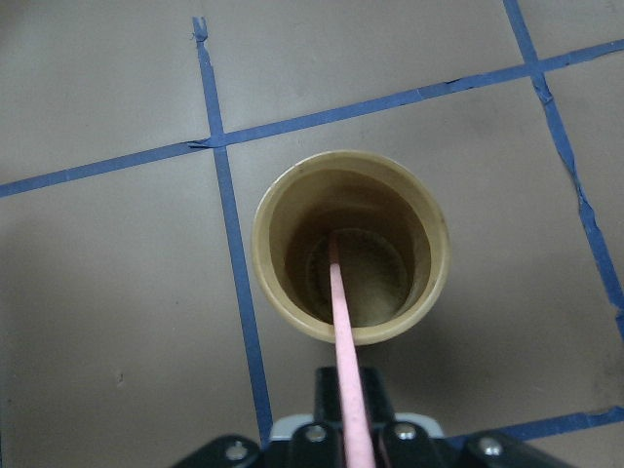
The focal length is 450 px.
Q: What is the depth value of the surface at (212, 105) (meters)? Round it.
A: Approx. 0.35m
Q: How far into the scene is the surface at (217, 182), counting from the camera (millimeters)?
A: Approx. 339mm
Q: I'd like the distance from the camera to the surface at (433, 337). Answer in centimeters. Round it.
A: Approx. 30cm
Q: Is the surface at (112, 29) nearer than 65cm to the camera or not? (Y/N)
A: Y
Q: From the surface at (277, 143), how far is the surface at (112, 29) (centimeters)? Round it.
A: Approx. 18cm
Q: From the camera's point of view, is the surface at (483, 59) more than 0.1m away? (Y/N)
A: Y
